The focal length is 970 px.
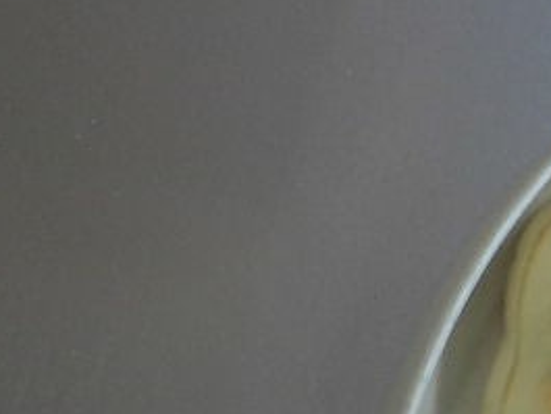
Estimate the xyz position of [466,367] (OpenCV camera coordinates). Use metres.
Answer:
(0.034, 0.028, 0.176)

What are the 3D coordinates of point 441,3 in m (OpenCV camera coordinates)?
(0.064, -0.078, 0.364)

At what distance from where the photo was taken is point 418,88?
36.7cm

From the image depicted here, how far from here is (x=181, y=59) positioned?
0.321m

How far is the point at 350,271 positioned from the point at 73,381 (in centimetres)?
10.9

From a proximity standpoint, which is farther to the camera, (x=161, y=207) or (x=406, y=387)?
(x=161, y=207)

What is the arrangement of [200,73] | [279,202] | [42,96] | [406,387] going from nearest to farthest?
1. [406,387]
2. [42,96]
3. [200,73]
4. [279,202]

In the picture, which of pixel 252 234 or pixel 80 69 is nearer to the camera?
pixel 80 69

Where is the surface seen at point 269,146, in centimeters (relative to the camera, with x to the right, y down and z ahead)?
(-0.2, -2.1, 34.3)

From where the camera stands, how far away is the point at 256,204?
345mm

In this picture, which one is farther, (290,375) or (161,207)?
(290,375)

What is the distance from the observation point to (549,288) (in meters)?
0.169

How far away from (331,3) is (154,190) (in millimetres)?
92

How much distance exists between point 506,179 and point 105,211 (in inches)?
6.60

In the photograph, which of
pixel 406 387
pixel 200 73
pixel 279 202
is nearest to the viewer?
pixel 406 387

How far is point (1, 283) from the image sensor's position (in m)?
0.309

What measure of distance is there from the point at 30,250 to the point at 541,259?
0.616 feet

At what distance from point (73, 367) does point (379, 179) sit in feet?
0.426

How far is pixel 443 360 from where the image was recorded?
17.4cm

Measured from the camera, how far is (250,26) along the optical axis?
1.084 ft

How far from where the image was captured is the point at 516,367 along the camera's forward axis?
171 millimetres

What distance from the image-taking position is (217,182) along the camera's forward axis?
336 millimetres

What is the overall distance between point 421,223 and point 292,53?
0.088 metres
